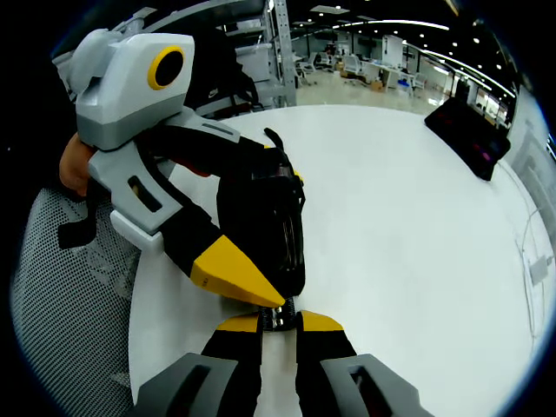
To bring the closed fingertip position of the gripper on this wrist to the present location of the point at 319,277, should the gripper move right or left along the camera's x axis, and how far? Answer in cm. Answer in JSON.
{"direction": "right", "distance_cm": 2.8}

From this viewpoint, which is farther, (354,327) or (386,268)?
(386,268)

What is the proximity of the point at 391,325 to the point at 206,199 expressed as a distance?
0.797ft

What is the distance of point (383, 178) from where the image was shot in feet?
0.664

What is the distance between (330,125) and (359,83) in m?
4.126

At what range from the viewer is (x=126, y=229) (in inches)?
2.74

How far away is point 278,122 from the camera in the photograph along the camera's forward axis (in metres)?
0.337

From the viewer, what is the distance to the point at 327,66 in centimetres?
350.6

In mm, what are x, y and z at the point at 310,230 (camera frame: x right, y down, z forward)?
(29, 10, 170)

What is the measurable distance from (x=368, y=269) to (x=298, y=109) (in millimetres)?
390

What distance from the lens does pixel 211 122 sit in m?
0.154

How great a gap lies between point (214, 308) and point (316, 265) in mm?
93

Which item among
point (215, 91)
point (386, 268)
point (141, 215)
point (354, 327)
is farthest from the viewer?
point (215, 91)

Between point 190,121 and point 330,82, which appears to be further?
point 330,82

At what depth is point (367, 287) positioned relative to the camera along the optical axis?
12.9 cm

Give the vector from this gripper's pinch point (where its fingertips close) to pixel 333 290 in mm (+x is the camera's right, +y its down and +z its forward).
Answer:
(38, -7, 7)

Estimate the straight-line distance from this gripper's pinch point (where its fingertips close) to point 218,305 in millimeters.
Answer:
56

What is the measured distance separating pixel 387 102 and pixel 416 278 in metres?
3.347

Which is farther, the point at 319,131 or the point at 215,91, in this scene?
the point at 215,91

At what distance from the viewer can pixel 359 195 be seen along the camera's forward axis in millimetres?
190

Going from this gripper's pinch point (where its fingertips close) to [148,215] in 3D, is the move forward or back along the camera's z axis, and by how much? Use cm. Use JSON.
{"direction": "back", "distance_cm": 5.0}

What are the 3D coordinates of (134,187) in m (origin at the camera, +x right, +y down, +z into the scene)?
(-0.083, -0.019, 0.080)

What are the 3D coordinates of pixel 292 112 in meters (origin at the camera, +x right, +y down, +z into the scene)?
(0.030, -0.244, 0.366)

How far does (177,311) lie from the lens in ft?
0.425

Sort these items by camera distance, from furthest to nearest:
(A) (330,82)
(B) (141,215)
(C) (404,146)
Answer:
(A) (330,82)
(C) (404,146)
(B) (141,215)

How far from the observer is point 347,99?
7.305ft

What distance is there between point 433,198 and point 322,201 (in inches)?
5.91
